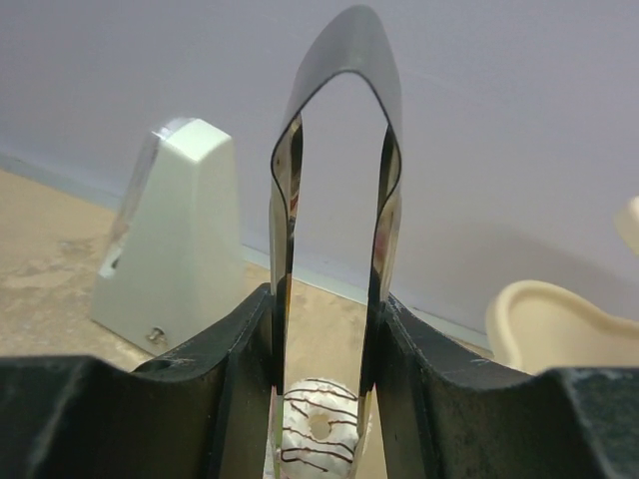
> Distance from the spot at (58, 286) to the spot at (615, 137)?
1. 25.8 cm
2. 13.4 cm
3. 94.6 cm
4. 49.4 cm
4. 49.4 cm
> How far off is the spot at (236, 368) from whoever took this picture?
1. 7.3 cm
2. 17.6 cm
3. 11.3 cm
1. 7.3 cm
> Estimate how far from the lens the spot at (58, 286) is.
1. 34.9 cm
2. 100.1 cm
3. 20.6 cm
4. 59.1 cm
1. 34.9 cm
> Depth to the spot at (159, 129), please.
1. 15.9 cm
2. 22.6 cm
2. 22.6 cm
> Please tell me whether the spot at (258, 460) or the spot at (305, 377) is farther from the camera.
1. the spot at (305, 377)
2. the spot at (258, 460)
1. the spot at (305, 377)
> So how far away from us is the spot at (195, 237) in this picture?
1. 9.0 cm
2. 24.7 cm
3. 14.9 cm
2. 24.7 cm
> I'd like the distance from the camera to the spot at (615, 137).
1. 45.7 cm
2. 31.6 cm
2. 31.6 cm
